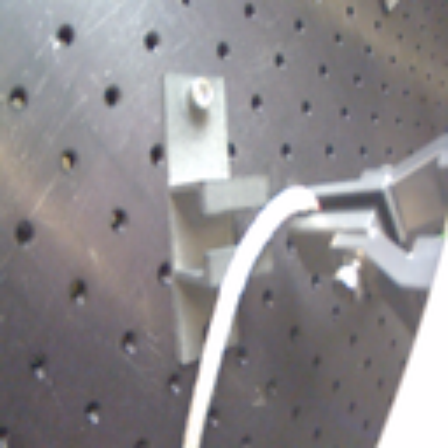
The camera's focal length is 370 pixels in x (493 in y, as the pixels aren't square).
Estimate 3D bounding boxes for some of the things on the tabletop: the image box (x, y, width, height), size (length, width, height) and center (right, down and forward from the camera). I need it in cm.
gray metal bracket: [164, 74, 106, 290], [8.3, 2.9, 2.7], [-0.3, -0.3, 13.5] cm

